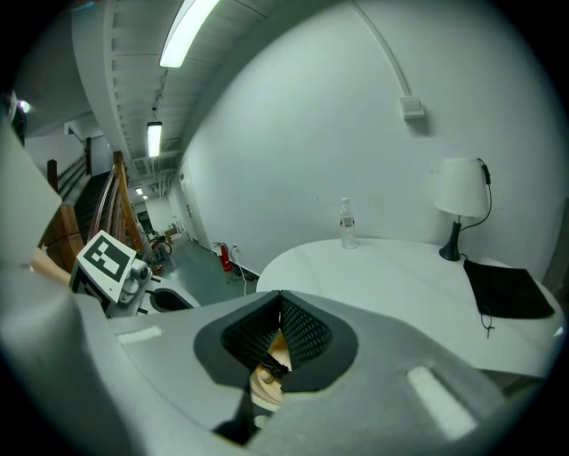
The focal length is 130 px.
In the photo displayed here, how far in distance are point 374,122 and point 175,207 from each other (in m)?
5.425

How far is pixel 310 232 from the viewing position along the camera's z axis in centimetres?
87.3

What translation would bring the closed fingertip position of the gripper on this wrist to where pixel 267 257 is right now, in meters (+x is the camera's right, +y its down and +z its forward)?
(-0.146, 0.266, 1.219)

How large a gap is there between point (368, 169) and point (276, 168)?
0.570 metres

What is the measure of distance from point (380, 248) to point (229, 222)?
1.558 meters

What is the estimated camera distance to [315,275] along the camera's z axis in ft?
1.531

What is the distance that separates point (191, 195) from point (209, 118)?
168.5cm

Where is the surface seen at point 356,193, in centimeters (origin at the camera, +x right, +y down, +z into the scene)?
(36.4, -15.9, 60.9)

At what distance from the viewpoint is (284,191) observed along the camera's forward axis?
0.910m

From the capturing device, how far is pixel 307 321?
6.7 centimetres

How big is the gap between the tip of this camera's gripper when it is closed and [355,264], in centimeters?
46.9

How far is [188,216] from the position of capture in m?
3.219

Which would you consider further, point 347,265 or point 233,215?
point 233,215

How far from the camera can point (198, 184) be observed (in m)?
1.990

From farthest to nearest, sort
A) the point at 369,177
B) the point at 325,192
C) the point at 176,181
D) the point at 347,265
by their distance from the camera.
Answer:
the point at 176,181
the point at 325,192
the point at 369,177
the point at 347,265

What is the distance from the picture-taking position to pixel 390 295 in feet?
0.966

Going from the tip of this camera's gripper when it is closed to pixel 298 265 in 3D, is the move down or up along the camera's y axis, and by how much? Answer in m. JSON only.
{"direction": "down", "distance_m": 0.113}

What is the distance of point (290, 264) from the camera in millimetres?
573

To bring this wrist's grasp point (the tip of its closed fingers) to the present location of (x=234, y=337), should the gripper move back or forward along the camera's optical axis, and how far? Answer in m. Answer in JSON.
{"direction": "back", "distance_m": 0.052}

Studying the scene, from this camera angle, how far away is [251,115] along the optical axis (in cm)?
85.7

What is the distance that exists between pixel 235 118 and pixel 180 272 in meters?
2.726

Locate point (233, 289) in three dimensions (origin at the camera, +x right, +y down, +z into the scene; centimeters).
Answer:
(-62.4, 80.3, 157.4)

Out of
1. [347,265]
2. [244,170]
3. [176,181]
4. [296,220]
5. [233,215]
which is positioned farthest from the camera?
[176,181]

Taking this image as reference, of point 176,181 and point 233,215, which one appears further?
point 176,181

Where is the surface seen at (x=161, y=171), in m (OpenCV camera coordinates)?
(-3.292, -1.484, 2.786)

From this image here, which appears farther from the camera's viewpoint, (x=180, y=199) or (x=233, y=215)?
(x=180, y=199)

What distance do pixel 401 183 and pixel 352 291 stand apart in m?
0.495
